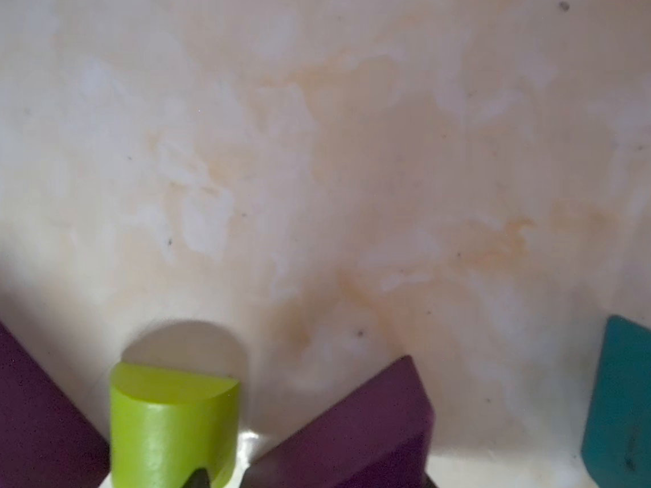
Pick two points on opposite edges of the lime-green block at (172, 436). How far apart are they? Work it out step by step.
True size: about 3.2 cm
Endpoints: (111, 435), (236, 439)
Size in the image = sqrt((236 - 111)^2 + (439 - 435)^2) = 125 px
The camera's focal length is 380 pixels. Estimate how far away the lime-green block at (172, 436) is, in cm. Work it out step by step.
Distance from the camera = focal length * true size / size in the image = 380 * 3.2 / 125 = 9.7 cm
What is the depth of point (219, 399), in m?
0.098
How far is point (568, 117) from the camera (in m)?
0.088
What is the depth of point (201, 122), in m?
0.095
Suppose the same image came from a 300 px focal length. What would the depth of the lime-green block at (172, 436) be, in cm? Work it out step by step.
Distance from the camera = focal length * true size / size in the image = 300 * 3.2 / 125 = 7.7 cm
